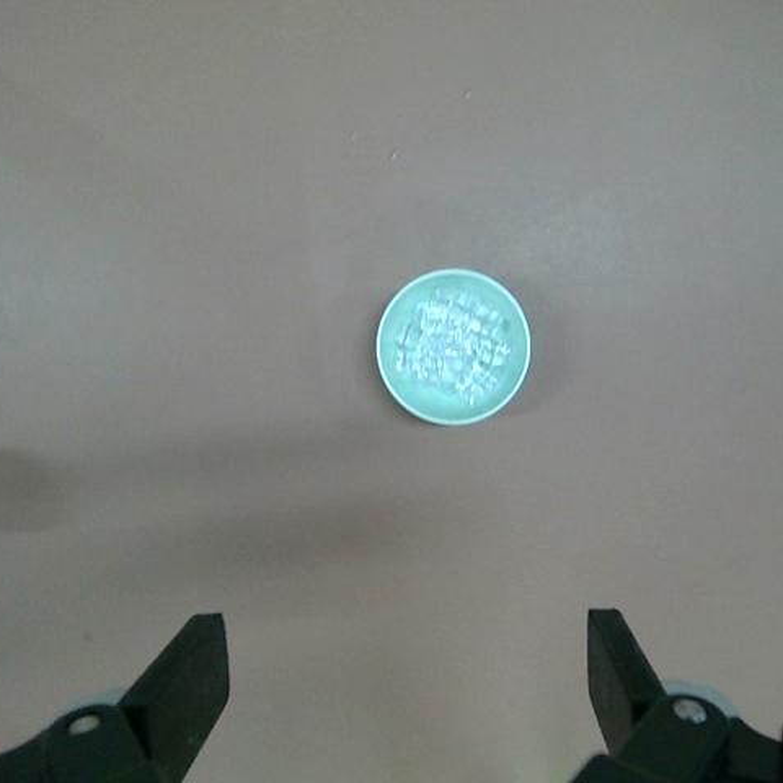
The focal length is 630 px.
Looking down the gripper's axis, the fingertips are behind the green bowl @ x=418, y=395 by 0.420 m.
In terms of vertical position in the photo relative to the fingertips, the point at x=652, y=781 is further down.
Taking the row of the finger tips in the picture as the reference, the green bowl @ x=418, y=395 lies above it.
